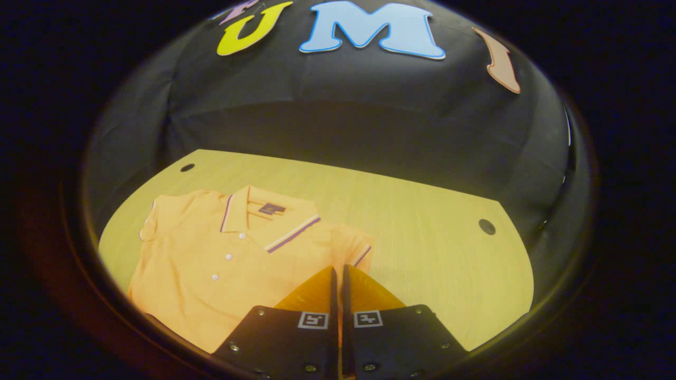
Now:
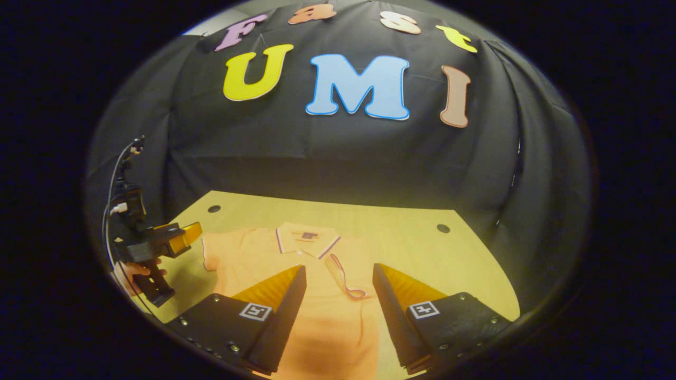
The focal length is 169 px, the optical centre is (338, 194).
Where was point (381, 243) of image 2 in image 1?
[387, 239]
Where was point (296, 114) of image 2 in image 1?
[288, 55]
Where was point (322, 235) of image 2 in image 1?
[291, 211]
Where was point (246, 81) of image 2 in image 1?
[239, 37]
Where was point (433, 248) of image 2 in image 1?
[471, 260]
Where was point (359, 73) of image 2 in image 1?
[369, 12]
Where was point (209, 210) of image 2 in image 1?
[182, 169]
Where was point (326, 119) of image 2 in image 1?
[325, 55]
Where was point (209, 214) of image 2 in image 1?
[180, 173]
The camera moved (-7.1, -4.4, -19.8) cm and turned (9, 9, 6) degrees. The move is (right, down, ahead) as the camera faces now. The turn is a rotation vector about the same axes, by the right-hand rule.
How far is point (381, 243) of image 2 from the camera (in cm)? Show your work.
In image 1: (387, 239)
Lens distortion: too large to triangulate
Estimated depth ≈ 43.0 cm
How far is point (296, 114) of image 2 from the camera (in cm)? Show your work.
In image 1: (288, 55)
Lens distortion: too large to triangulate
Estimated depth ≈ 50.4 cm
